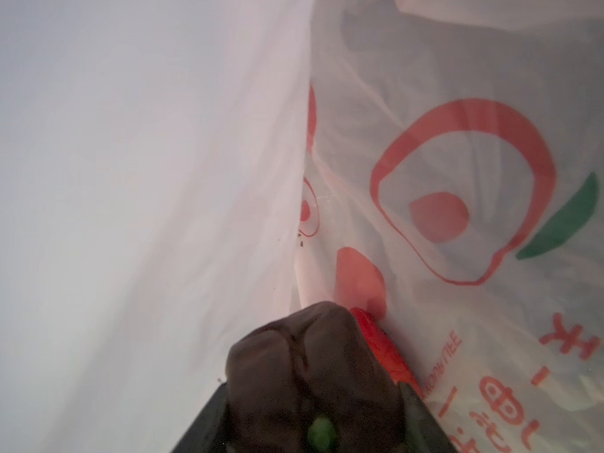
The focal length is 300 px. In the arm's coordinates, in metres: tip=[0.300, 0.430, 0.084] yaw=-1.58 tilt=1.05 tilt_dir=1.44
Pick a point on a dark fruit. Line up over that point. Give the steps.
Dark fruit: at (298, 364)
Going straight down, the gripper lands at: (450, 331)
Error right in the picture ≈ 0.010 m, after correcting for the viewing angle (in raw pixels, the point is left of the landing spot)
Error up in the picture ≈ 0.027 m, after correcting for the viewing angle (in raw pixels, the point is below the landing spot)
Picture right, in the arm's axes = (cos(yaw), sin(yaw)) = (cos(-1.58), sin(-1.58)) = (-0.009, -1.000)
Picture up, in the arm's axes = (-sin(yaw), cos(yaw)) = (1.000, -0.009)
Move = error right × picture right + error up × picture up = 0.010 × (-0.009, -1.000) + 0.027 × (1.000, -0.009) = (0.027, -0.010) m
Target = tip + move = (0.300, 0.430) + (0.027, -0.010) = (0.327, 0.420) m
Distance to move = √(0.027² + (-0.010)²) = 0.029 m
Lined up already (within 0.02 m)? 0.029 ≥ 0.02, so no
